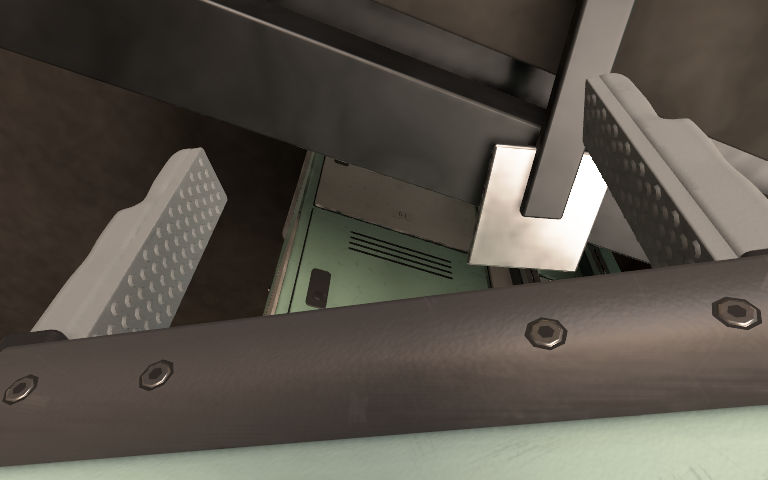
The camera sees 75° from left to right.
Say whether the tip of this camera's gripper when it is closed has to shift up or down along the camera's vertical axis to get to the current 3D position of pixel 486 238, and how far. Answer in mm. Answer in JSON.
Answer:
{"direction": "down", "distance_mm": 28}

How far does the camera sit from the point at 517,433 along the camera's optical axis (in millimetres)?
51

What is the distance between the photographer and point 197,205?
0.143 m

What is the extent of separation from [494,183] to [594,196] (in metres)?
0.058

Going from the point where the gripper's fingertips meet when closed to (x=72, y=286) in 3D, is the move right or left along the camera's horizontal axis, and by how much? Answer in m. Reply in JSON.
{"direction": "left", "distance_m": 0.069}

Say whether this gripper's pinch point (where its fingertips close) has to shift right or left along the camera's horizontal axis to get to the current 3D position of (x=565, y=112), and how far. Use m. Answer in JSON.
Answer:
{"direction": "right", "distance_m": 0.089}

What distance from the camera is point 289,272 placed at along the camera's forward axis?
0.587 m

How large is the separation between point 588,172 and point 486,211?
0.193 feet

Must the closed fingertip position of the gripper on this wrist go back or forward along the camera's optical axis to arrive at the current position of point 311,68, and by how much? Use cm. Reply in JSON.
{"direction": "forward", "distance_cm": 9.9}

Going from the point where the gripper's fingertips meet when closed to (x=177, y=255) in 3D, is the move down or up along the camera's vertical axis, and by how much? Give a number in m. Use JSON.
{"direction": "down", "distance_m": 0.033}

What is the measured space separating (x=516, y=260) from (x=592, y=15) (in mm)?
141

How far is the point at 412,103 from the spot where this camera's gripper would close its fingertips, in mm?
118

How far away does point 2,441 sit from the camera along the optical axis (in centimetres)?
6.4

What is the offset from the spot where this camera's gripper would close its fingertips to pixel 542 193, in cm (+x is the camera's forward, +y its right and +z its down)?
(12.6, 8.5, 0.3)

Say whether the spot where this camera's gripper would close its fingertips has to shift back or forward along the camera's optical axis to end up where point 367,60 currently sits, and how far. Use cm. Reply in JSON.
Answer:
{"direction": "forward", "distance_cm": 9.7}

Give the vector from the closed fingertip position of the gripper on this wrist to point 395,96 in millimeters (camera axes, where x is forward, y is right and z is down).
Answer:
(107, 4, -45)

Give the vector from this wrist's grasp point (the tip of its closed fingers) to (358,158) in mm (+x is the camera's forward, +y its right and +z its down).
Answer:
(131, -16, -17)

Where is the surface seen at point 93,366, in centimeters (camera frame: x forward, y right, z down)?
(7.1, -4.1, 1.8)

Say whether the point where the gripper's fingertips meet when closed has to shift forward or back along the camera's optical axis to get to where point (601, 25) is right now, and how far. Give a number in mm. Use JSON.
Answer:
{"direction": "forward", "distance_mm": 79}

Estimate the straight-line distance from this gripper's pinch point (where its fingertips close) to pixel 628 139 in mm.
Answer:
66
